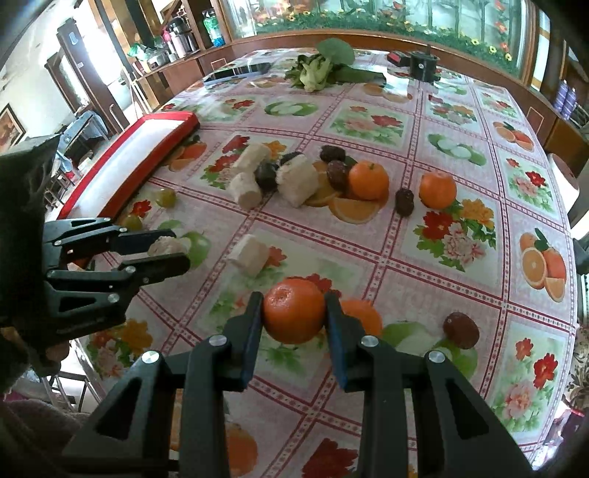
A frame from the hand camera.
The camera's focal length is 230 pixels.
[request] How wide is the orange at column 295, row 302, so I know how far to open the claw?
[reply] 0.029m.
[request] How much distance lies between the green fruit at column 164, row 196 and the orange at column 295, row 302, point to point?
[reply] 0.204m.
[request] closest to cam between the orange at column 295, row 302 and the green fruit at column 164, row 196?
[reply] The orange.
